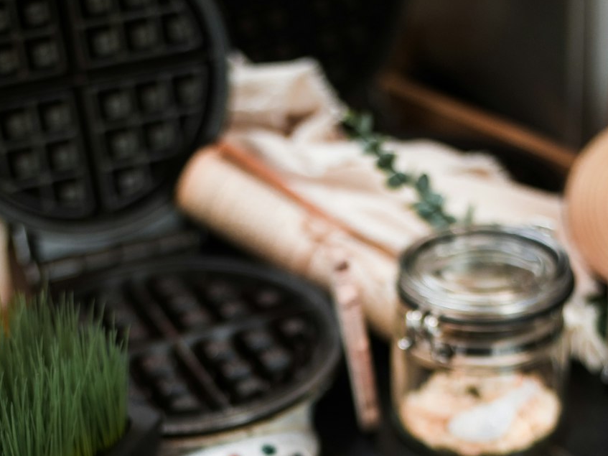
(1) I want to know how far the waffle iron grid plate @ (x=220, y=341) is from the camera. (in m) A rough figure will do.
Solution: 0.97
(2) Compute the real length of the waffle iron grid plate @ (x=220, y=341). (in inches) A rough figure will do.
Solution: 6
